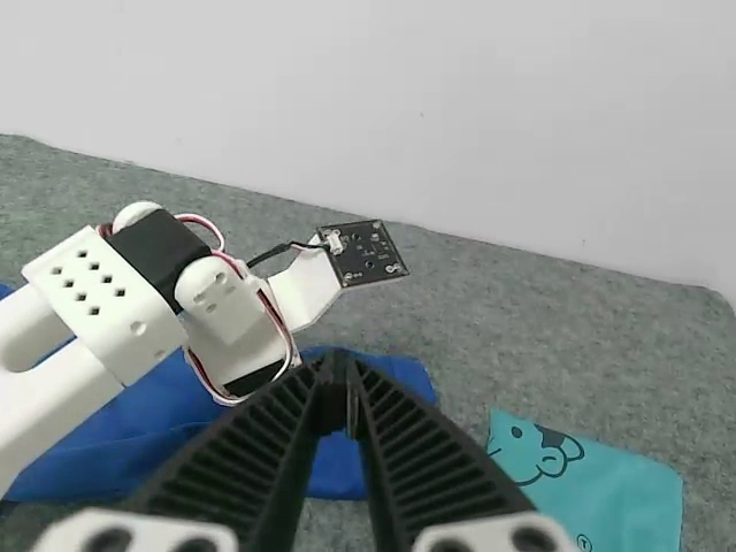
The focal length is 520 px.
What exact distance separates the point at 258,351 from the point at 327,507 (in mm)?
145

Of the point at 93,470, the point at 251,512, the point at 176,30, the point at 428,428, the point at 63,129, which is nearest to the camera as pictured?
the point at 251,512

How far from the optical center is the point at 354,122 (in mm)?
524

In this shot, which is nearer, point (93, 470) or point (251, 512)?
point (251, 512)

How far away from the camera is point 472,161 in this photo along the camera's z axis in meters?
0.546

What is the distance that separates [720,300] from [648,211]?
0.171 meters

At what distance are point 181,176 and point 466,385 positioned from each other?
0.378 meters

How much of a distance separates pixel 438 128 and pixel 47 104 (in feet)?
1.302

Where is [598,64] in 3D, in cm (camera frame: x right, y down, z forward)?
(19.8, -19.2, 47.2)

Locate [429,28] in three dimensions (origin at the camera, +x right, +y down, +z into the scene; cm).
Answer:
(4.4, -21.9, 45.8)

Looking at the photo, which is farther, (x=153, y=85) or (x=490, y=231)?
(x=490, y=231)

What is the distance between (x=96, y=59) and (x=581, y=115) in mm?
468

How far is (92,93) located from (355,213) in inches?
11.48

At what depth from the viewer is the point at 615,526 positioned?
0.353 meters

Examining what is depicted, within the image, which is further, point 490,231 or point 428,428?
point 490,231

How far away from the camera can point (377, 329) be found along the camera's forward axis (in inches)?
18.44

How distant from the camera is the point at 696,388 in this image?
0.512 metres

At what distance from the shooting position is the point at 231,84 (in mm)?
504

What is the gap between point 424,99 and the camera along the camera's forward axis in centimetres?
50.3

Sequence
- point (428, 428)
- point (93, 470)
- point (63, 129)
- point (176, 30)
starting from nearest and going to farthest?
point (428, 428), point (93, 470), point (176, 30), point (63, 129)

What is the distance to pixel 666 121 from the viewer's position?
50.5 centimetres

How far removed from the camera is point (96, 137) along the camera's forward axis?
549 millimetres

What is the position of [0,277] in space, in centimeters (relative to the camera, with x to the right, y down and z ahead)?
(-30.2, 0.1, 41.3)
